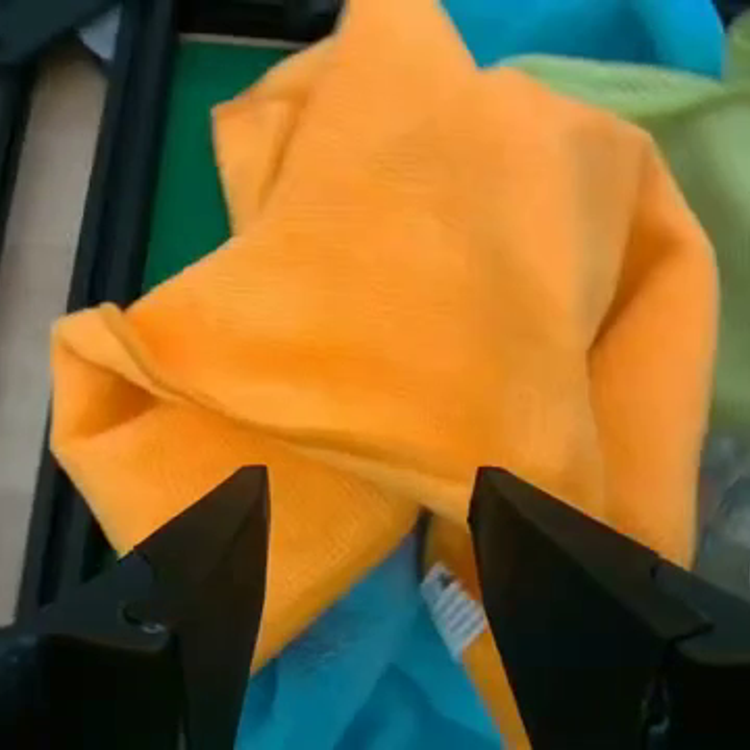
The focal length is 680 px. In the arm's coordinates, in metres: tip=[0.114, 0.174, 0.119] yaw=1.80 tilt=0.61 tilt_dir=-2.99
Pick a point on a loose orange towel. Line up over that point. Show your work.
Loose orange towel: at (409, 313)
Spot straight below the gripper: (321, 520)
Offset right in the picture ≈ 0.019 m
Offset up in the picture ≈ 0.046 m
Picture right, in the arm's axes = (cos(yaw), sin(yaw)) = (cos(1.80), sin(1.80)) = (-0.227, 0.974)
Picture up, in the arm's axes = (-sin(yaw), cos(yaw)) = (-0.974, -0.227)
Move = offset right × picture right + offset up × picture up = 0.019 × (-0.227, 0.974) + 0.046 × (-0.974, -0.227) = (-0.049, 0.008) m
New position = tip + move = (0.114, 0.174) + (-0.049, 0.008) = (0.065, 0.182) m
Length of the move = √((-0.049)² + 0.008²) = 0.050 m
Lined up before moving (within 0.02 m)? 0.050 ≥ 0.02, so no
